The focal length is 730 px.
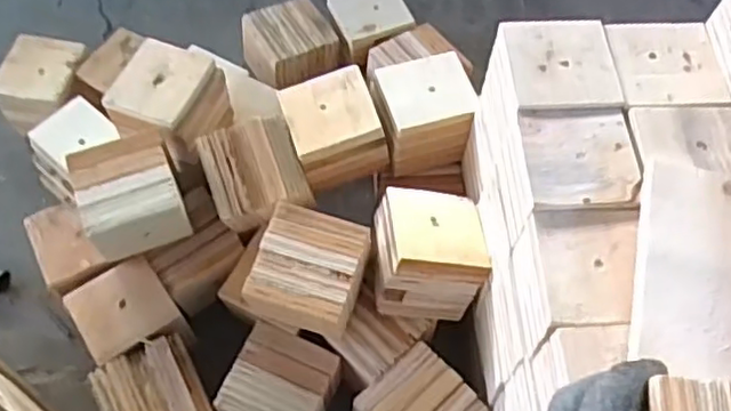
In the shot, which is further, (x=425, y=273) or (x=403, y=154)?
(x=403, y=154)

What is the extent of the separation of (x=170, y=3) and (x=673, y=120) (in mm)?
778

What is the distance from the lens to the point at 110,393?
2.277 feet

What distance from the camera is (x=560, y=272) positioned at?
52.9 cm

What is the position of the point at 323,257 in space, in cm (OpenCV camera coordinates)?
(-3.8, 4.7, 66.1)

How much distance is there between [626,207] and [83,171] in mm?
489

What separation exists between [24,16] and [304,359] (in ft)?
2.444

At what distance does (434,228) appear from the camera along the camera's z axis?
695 millimetres

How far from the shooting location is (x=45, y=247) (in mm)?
778

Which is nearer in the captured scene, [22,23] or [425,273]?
[425,273]

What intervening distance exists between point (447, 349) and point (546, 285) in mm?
260

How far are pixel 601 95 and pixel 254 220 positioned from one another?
13.62 inches

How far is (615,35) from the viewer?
2.106 ft

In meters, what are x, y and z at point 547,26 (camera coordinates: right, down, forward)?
(0.160, -0.157, 0.640)

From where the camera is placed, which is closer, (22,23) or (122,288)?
(122,288)

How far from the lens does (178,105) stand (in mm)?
757

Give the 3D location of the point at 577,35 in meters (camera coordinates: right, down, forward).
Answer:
(0.184, -0.148, 0.636)

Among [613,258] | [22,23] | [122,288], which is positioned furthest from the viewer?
[22,23]

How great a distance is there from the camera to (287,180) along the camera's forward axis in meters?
0.733

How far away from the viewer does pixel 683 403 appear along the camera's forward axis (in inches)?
14.75

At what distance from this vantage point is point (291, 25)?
941 millimetres

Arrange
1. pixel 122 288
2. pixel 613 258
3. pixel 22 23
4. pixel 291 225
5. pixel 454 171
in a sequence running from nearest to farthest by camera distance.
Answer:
pixel 613 258 → pixel 291 225 → pixel 122 288 → pixel 454 171 → pixel 22 23

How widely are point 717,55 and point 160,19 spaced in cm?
76.6
